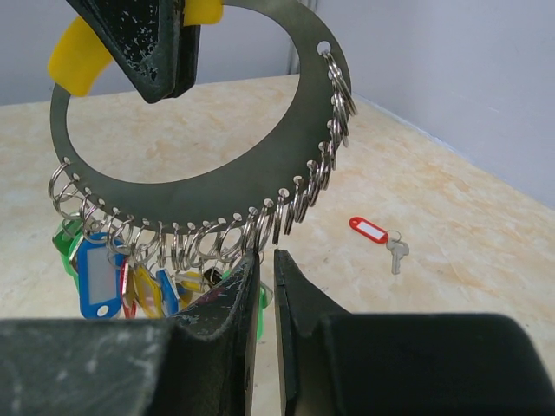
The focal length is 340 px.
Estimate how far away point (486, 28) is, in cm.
49.7
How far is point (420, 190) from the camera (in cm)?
47.3
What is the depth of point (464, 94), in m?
0.548
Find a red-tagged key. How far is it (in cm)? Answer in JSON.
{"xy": [359, 224], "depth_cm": 39.4}
